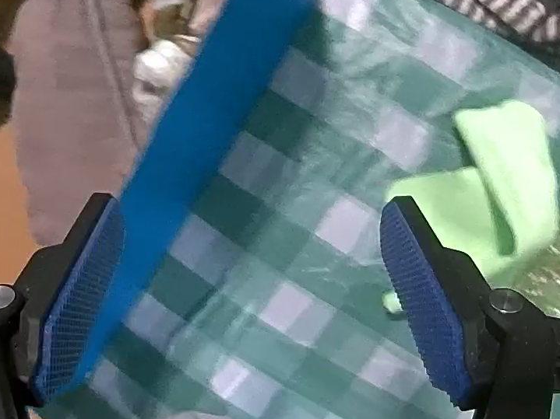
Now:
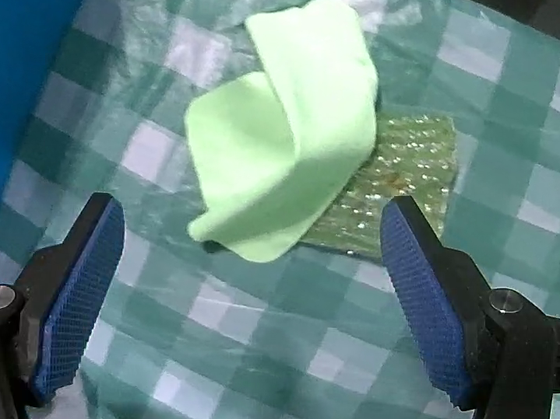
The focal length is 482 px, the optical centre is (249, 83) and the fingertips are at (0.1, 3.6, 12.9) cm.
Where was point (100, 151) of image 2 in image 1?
[293, 219]
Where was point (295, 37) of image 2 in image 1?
[499, 138]
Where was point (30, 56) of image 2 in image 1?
[227, 113]
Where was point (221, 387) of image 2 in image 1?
out of view
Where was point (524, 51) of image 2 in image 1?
out of view
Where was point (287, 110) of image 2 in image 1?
[501, 207]
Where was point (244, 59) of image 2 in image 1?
[446, 148]
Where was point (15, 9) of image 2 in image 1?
[239, 72]
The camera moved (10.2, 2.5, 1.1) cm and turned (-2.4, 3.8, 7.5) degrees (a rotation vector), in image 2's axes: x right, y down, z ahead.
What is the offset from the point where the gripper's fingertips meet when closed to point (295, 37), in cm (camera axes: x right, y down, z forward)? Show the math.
In image 1: (499, 138)
Lens distortion: too large to triangulate
Depth ≈ 23.8 cm
Right of the camera = (x − centre x) × depth ÷ focal length = (295 − 249) × 23.8 ÷ 482 = 2.3 cm
Down from the camera = (y − centre y) × depth ÷ focal length = (37 − 83) × 23.8 ÷ 482 = -2.3 cm
From the fingertips = (right, down, depth) − fingertips = (2.3, -2.3, 23.8) − (0.1, 3.6, 12.9) = (2.2, -5.9, 10.9) cm
Between the fingers? no
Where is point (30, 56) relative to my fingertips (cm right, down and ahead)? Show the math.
In image 1: (227, 113)
Lens distortion: too large to triangulate
Depth ≈ 25.7 cm
Right of the camera ≈ -12.6 cm
Down from the camera ≈ -1.5 cm
From the fingertips = (right, down, depth) − fingertips = (-12.6, -1.5, 25.7) − (0.1, 3.6, 12.9) = (-12.7, -5.1, 12.8) cm
Between the fingers? no
